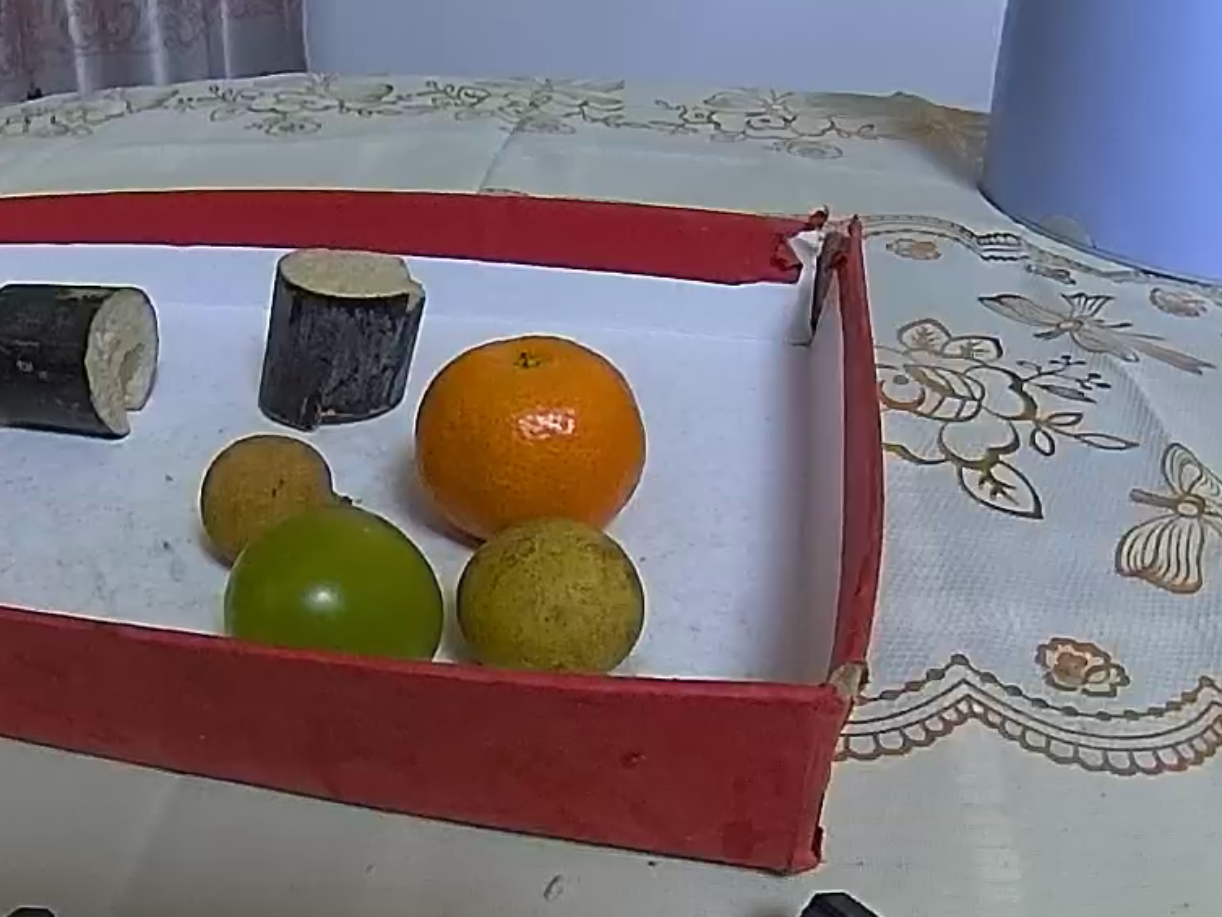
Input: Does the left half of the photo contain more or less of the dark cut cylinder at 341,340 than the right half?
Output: more
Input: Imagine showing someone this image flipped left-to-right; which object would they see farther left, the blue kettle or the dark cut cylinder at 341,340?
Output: the blue kettle
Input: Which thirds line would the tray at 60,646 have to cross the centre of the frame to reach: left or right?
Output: right
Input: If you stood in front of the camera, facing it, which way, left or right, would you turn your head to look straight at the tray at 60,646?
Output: right
